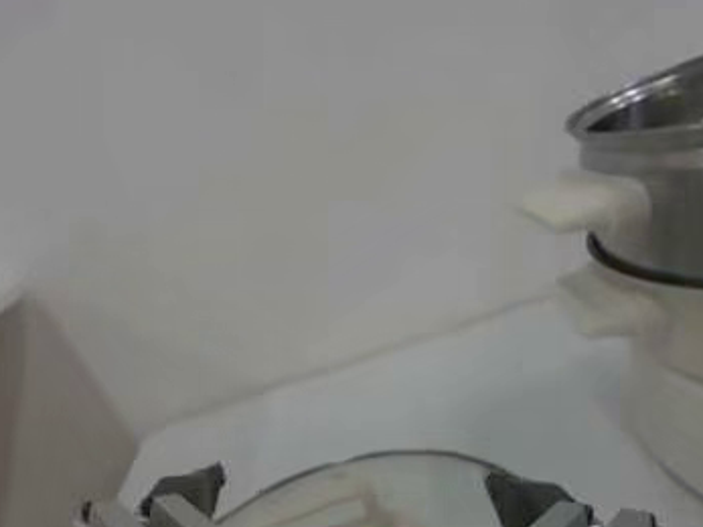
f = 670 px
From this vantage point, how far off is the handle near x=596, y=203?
318 millimeters.

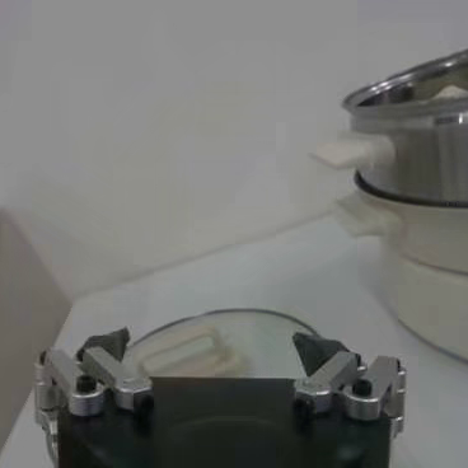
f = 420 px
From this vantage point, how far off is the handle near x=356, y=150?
318 millimeters.

